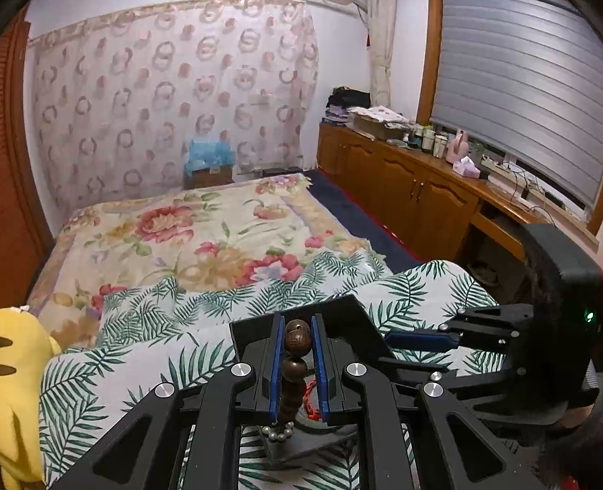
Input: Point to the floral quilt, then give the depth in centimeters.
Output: (202, 235), 89 centimeters
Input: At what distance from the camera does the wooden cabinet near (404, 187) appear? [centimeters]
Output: Somewhere near 144 centimeters.
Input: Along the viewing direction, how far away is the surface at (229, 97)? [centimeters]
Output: The camera is 160 centimeters from the surface at (229, 97).
